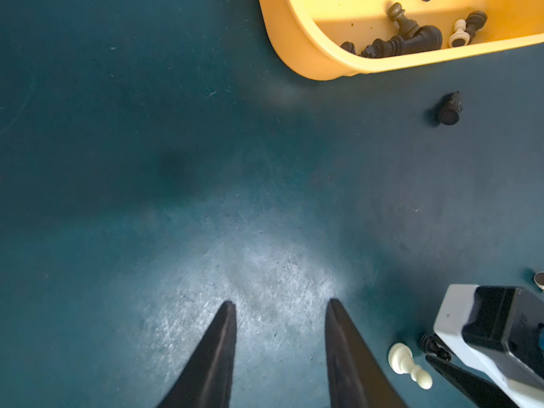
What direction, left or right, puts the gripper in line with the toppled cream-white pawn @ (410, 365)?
Should be right.

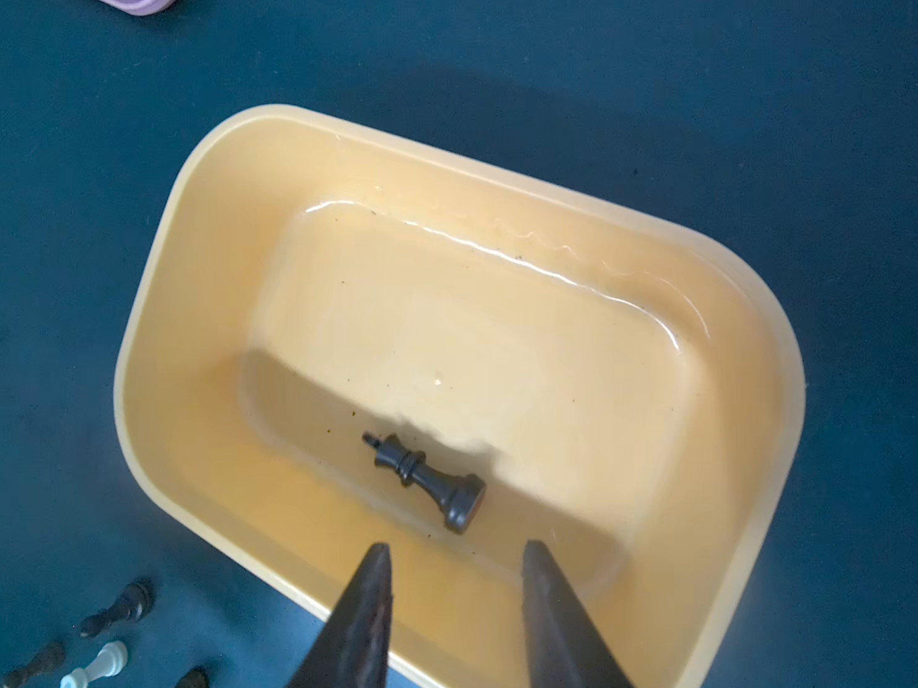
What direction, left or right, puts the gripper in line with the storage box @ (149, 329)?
Should be left.

